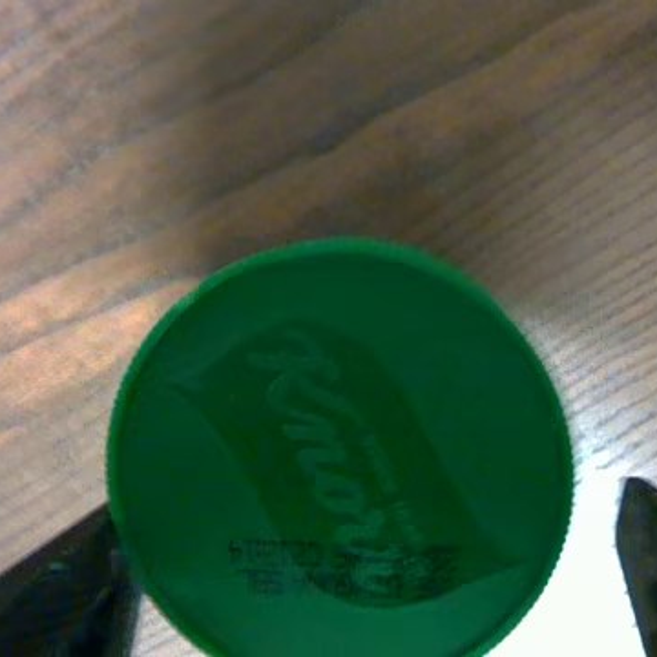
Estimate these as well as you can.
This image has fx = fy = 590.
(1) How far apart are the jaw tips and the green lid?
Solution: 2.4 cm
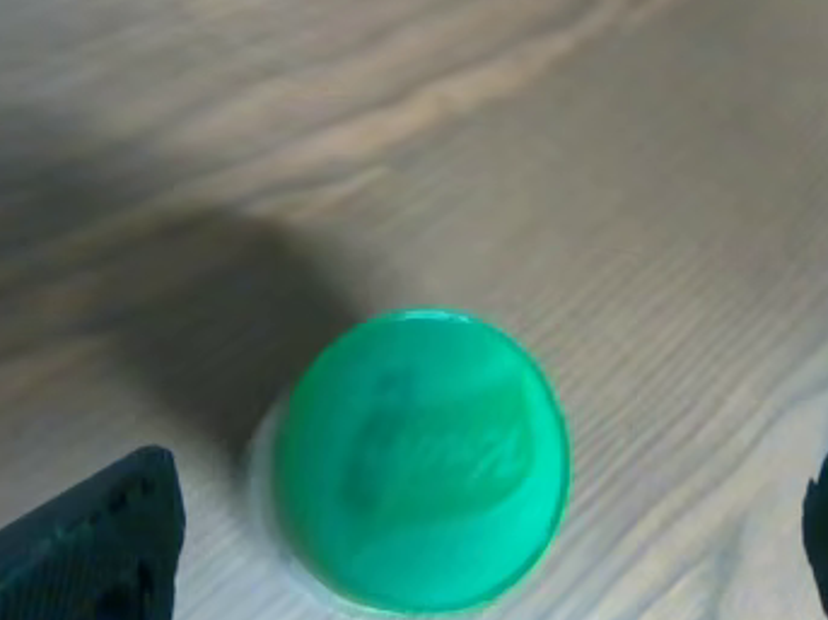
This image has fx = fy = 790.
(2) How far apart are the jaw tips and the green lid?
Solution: 7.6 cm
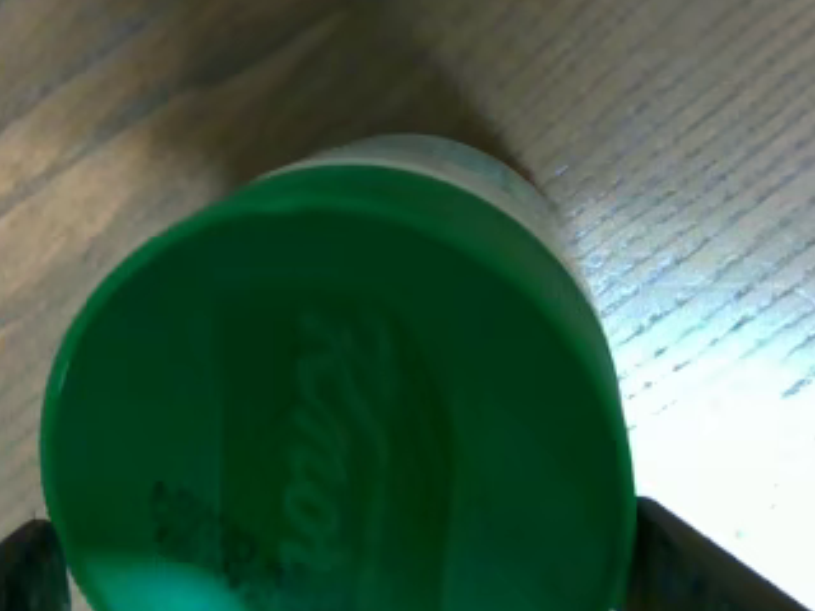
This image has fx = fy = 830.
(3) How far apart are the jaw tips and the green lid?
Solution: 2.0 cm
